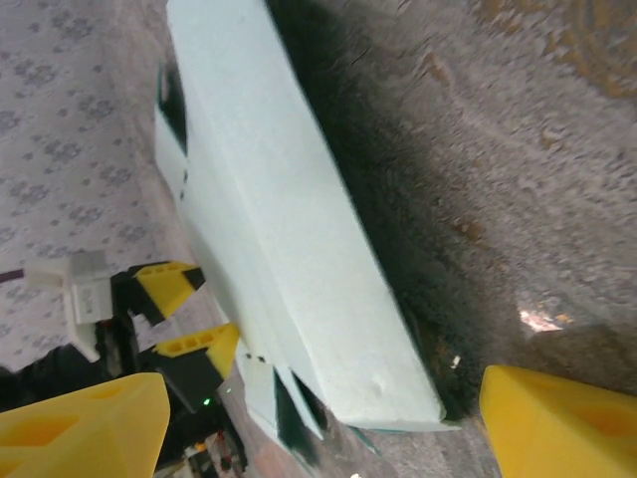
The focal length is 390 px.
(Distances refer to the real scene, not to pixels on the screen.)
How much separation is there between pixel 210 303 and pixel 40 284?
168 mm

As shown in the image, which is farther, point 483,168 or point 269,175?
point 269,175

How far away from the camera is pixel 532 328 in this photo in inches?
3.46

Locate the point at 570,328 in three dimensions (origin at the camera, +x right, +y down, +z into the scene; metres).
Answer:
(0.052, 0.018, 0.080)

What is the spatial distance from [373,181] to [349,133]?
0.058 ft

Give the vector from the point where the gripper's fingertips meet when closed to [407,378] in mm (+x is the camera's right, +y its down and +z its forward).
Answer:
(21, -1, 3)

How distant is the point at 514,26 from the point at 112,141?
0.701 m

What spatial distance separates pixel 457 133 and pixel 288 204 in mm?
47

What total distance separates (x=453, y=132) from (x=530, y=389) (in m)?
0.058

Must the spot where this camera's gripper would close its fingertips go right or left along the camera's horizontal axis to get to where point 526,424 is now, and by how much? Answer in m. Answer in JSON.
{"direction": "right", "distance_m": 0.039}

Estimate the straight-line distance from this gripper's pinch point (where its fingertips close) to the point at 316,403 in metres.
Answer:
0.141

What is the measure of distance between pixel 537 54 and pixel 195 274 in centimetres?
36.5

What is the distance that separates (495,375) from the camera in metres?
0.087

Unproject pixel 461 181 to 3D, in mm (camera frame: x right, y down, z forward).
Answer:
(34, -14, 93)

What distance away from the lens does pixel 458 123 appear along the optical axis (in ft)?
0.292

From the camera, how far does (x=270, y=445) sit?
37.7cm

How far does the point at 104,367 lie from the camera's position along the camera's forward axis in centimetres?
28.4

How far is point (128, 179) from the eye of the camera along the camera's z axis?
0.682 metres

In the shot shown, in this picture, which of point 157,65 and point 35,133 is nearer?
point 157,65

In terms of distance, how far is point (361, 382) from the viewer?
10.6 centimetres

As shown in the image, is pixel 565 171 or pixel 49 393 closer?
pixel 565 171

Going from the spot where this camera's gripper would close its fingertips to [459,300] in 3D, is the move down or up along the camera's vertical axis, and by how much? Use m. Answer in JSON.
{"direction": "up", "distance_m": 0.019}

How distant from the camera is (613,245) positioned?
2.71 inches

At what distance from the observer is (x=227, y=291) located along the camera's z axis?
12.08 inches

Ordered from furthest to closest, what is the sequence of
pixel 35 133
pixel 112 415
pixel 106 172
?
pixel 106 172
pixel 35 133
pixel 112 415

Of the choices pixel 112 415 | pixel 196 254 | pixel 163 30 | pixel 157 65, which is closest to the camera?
pixel 112 415

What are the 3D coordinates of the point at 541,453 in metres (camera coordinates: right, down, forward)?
(0.041, 0.039, 0.070)
